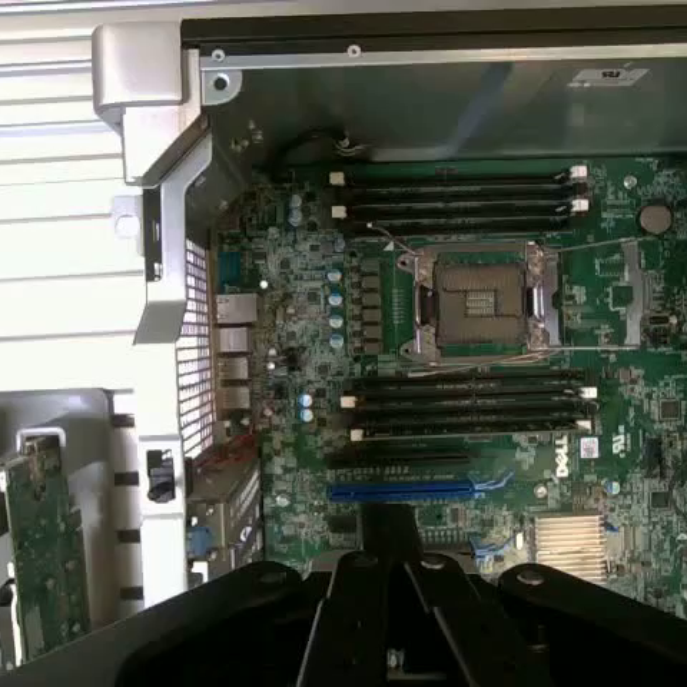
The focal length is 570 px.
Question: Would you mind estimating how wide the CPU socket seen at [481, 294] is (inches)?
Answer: 3.3

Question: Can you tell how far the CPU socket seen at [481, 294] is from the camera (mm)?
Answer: 354

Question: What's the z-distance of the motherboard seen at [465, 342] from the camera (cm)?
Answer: 35.3

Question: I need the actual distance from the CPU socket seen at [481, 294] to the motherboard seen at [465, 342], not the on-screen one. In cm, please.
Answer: 3.2

